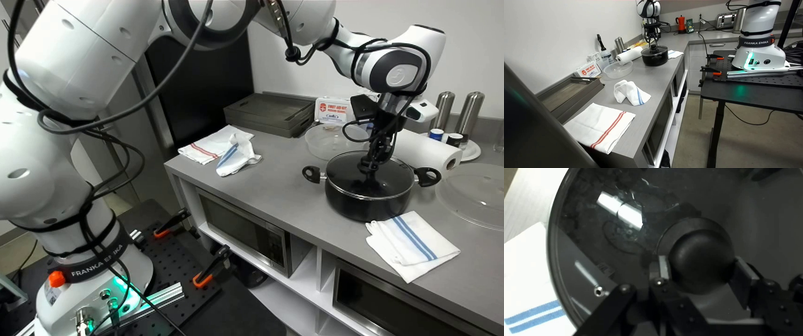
what depth is the lid at column 773, row 214 at
Answer in a sentence.
=> It's roughly 20.1 cm from the lens.
The surface at column 618, row 308 vs the surface at column 668, row 215: is the first one nearer the camera? Answer yes or no.
=> Yes
What depth does the camera see the surface at column 729, row 335 at? Answer in a sentence.
=> It's roughly 8.9 cm from the lens.
